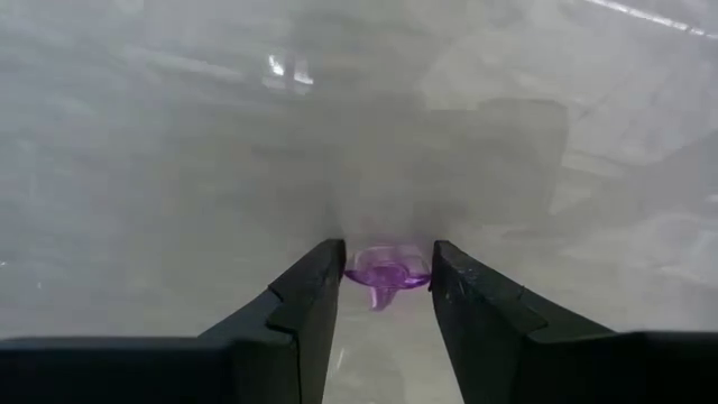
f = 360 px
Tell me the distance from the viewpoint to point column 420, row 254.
Its depth is about 0.110 m.
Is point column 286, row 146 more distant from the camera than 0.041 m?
Yep.
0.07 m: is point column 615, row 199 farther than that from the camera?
Yep.
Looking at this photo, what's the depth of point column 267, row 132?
Point column 267, row 132 sits about 0.093 m away.
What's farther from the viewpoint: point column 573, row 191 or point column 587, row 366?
The farther one is point column 573, row 191.
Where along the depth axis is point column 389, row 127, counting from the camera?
Somewhere near 0.095 m.
